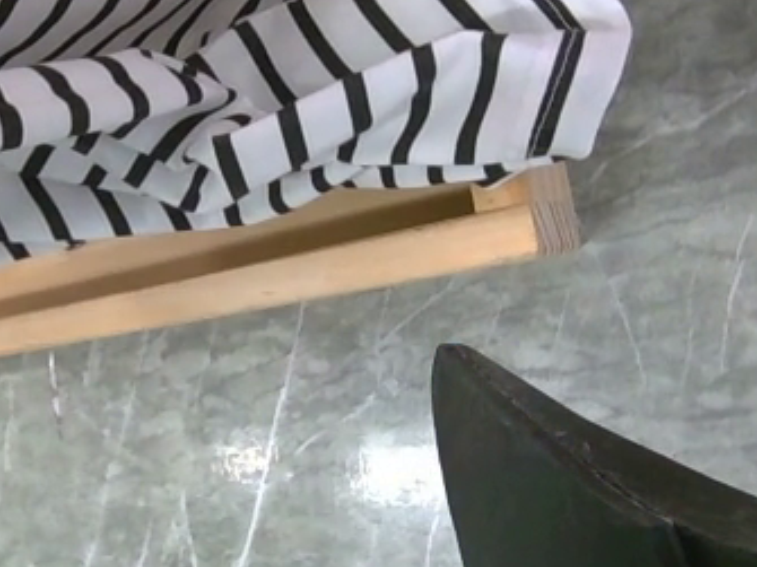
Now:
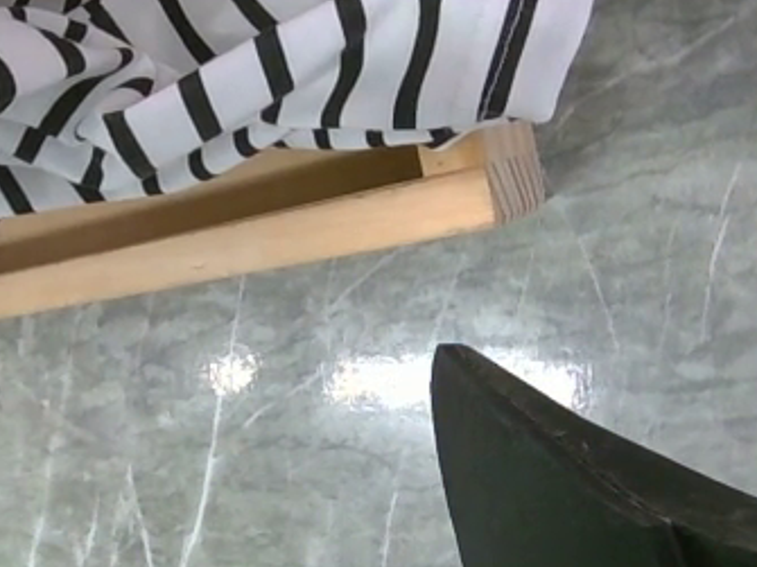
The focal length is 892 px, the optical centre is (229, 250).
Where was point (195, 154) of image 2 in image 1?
[274, 186]
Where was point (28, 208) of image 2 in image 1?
[126, 230]
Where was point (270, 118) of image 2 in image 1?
[345, 156]
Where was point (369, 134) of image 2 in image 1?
[430, 170]
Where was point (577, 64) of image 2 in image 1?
[608, 126]
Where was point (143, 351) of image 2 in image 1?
[203, 382]
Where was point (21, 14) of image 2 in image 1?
[148, 54]
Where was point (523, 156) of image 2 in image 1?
[561, 202]
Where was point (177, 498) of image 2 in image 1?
[227, 523]
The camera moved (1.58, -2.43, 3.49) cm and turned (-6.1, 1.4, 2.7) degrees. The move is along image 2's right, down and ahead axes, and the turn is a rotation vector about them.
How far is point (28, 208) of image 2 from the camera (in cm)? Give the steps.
In image 1: (126, 230)
Lens distortion: small
Corrected for the turn = (126, 230) rotated by (6.1, -1.4, -2.7) degrees = (100, 140)
Parallax in x = 100 - 28 = 72 px
Pixels from centre = 100 - 229 = -129 px
Depth = (focal length * move right - pixels from centre * move ahead) / parallax = (892 * 1.58 - (-129) * 3.49) / 72 = (1409.36 - (-450.21)) / 72 = 1859.57 / 72 = 25.8 cm
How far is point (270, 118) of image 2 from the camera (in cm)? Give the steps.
In image 1: (345, 156)
Lens distortion: small
Corrected for the turn = (345, 156) rotated by (6.1, -1.4, -2.7) degrees = (318, 54)
Parallax in y = 54 - 118 = -64 px
Pixels from centre = 54 - 250 = -196 px
Depth = (focal length * move down - pixels from centre * move ahead) / parallax = (892 * (-2.43) - (-196) * 3.49) / (-64) = (-2167.56 - (-684.04)) / (-64) = -1483.52 / (-64) = 23.2 cm
